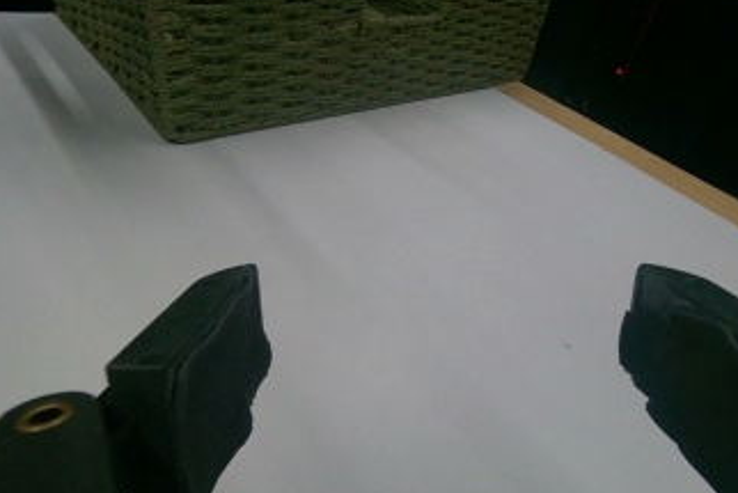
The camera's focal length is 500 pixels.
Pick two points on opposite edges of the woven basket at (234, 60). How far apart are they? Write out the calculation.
Physical size ≈ 37.0 cm
Edges: (104, 64), (525, 64)
Apparent size = 525 - 104 = 421 px
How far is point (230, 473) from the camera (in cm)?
17.8
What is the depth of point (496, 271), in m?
0.28
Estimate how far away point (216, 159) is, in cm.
32.4
